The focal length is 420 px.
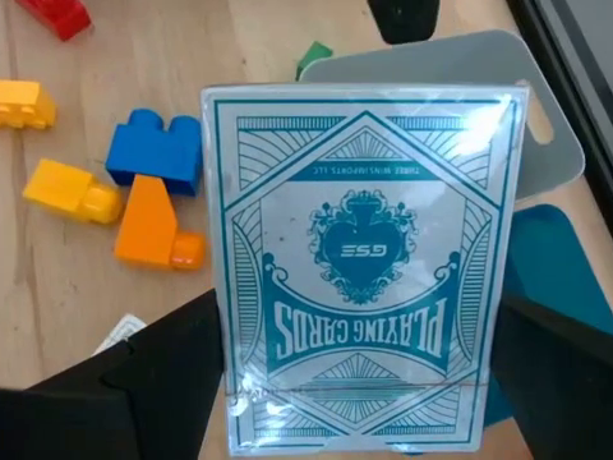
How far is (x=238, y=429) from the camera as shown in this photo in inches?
3.97

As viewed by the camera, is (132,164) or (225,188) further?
(132,164)

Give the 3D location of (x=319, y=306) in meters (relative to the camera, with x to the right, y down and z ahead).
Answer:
(0.003, 0.017, 0.092)

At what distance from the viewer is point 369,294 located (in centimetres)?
9.2

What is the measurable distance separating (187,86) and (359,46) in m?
0.170

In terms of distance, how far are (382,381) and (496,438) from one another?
27.8cm

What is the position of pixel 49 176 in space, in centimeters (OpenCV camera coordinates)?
(-18.2, -3.7, 29.2)

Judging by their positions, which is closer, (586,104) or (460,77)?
(460,77)

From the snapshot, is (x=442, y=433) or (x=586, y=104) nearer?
(x=442, y=433)

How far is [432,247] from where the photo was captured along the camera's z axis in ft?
0.289

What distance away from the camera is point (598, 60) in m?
1.615

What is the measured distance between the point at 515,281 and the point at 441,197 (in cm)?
30.6

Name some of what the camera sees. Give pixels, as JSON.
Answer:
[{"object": "grey bin", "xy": [483, 77]}]

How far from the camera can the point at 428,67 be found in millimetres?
342

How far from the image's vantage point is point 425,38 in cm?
9.1

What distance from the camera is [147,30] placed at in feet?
1.228

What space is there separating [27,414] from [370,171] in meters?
0.066

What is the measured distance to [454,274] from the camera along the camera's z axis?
9.0 centimetres
